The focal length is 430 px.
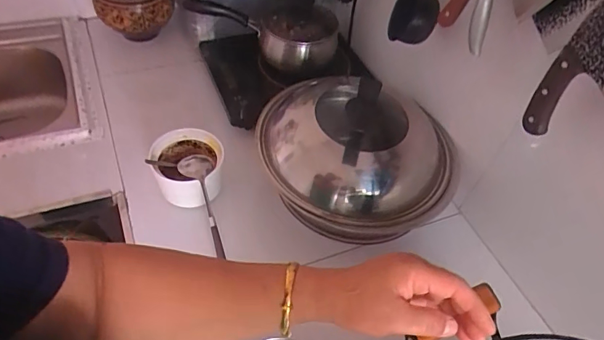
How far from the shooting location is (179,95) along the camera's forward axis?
1199mm

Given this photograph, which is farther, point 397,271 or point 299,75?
point 299,75

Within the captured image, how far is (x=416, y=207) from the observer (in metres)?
0.715

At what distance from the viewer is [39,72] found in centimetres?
109.2

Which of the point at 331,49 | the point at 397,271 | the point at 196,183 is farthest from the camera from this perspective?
the point at 331,49

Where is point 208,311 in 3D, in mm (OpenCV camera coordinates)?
(-73, 111, 337)

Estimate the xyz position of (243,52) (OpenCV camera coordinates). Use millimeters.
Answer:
(-135, -274, 1013)

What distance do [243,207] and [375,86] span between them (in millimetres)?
337

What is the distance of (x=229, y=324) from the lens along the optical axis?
0.340 meters

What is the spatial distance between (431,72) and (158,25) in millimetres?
697

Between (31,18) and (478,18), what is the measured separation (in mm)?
1194

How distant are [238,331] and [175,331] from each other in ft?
0.159

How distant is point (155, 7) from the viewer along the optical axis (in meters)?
1.046

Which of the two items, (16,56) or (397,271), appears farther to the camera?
(16,56)

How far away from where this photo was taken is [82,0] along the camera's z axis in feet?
3.643

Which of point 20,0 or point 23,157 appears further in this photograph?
point 20,0

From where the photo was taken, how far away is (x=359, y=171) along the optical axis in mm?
727

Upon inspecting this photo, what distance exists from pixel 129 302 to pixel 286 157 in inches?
19.42

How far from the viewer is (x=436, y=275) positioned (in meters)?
0.334

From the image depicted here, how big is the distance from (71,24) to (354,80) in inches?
32.06

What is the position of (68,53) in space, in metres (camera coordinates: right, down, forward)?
(-0.574, -0.286, 1.069)

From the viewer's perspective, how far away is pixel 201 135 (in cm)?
81.6

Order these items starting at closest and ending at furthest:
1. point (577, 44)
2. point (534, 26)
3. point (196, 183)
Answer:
point (577, 44), point (534, 26), point (196, 183)
